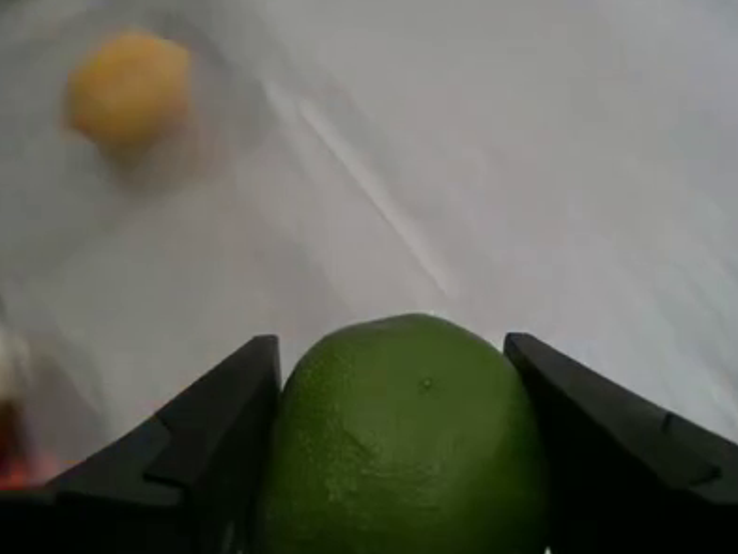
Depth comparison of the point at x=586, y=42 and the point at x=211, y=507: the farther is the point at x=586, y=42.
The z-distance from the camera to the point at x=32, y=109 is thirty-seven centimetres.
The distance from the camera to the point at x=275, y=10 exceeds that to the point at x=267, y=483 by thirty centimetres.
The scene depth at the point at x=12, y=220 is thirty-three centimetres.
The distance between the camera and the point at x=622, y=49 comes out to thirty-three centimetres.
